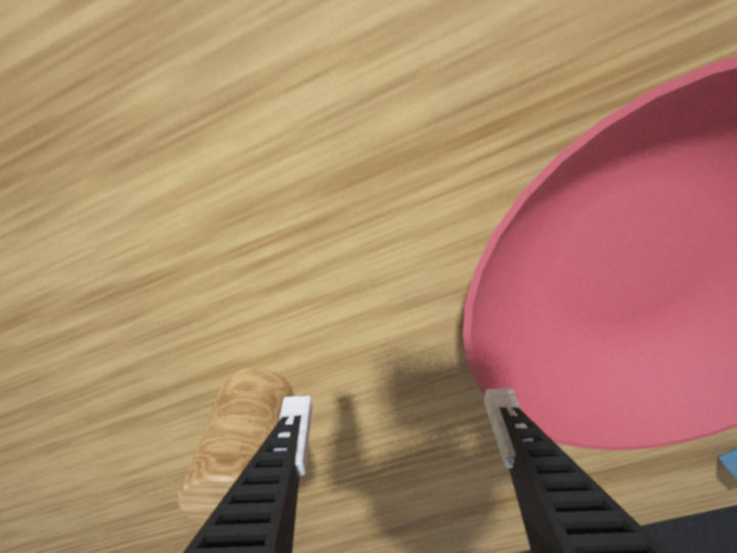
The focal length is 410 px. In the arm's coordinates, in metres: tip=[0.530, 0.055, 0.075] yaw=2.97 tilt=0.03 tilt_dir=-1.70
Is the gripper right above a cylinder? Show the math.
Cylinder: pixel (231, 437)
Going straight down, the gripper lands at: (387, 292)
Error right in the image: about -0.075 m
Error up in the image: about -0.046 m
Image right, in the arm's axes = (cos(yaw), sin(yaw)) = (cos(2.97), sin(2.97)) = (-0.985, 0.171)
Image up, in the arm's axes = (-sin(yaw), cos(yaw)) = (-0.171, -0.985)
Move = error right * image right + error up * image up = -0.075 * (-0.985, 0.171) + (-0.046) * (-0.171, -0.985) = (0.082, 0.032) m
New position = tip + move = (0.530, 0.055) + (0.082, 0.032) = (0.612, 0.087) m
Length of the move = sqrt(0.082^2 + 0.032^2) = 0.088 m
Lined up (within 0.02 m)? 0.088 >= 0.02, so no
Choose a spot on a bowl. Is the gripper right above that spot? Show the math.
Bowl: pixel (621, 277)
Going straight down, the gripper lands at: (387, 292)
Error right in the image: about 0.113 m
Error up in the image: about 0.006 m
Image right, in the arm's axes = (cos(yaw), sin(yaw)) = (cos(2.97), sin(2.97)) = (-0.985, 0.171)
Image up, in the arm's axes = (-sin(yaw), cos(yaw)) = (-0.171, -0.985)
Move = error right * image right + error up * image up = 0.113 * (-0.985, 0.171) + 0.006 * (-0.171, -0.985) = (-0.112, 0.013) m
New position = tip + move = (0.530, 0.055) + (-0.112, 0.013) = (0.418, 0.068) m
Length of the move = sqrt((-0.112)^2 + 0.013^2) = 0.113 m
Lined up (within 0.02 m)? 0.113 >= 0.02, so no
